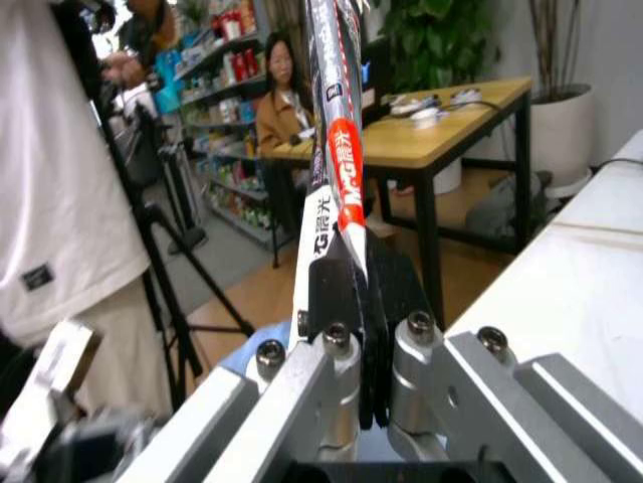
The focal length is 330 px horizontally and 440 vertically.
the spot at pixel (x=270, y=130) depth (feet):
6.8
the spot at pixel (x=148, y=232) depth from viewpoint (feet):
2.8
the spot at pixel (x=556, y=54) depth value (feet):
6.6
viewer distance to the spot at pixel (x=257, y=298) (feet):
7.3
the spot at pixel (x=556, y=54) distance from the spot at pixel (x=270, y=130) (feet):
5.9
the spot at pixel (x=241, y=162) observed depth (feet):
9.9
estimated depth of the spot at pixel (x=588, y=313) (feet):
1.2
